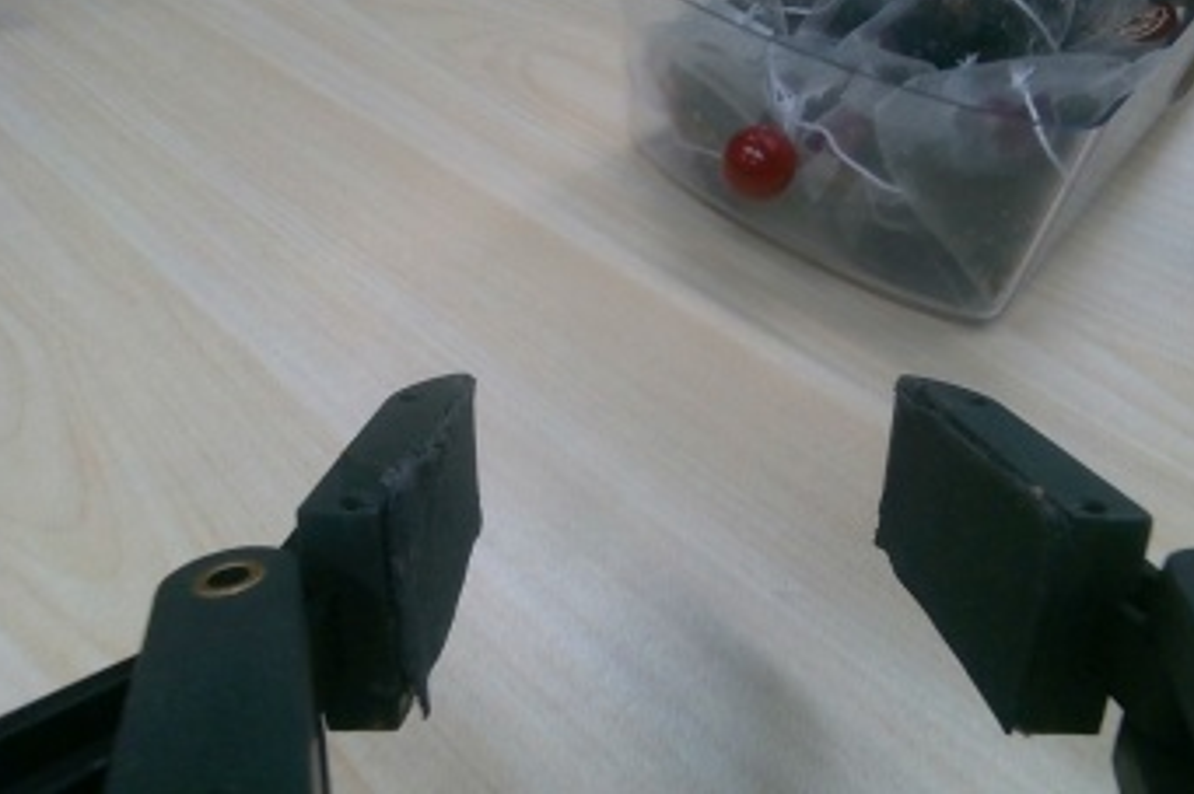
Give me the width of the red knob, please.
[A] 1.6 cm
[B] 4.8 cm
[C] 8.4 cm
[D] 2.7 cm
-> A
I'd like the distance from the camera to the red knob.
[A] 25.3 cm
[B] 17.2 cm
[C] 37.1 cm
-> B
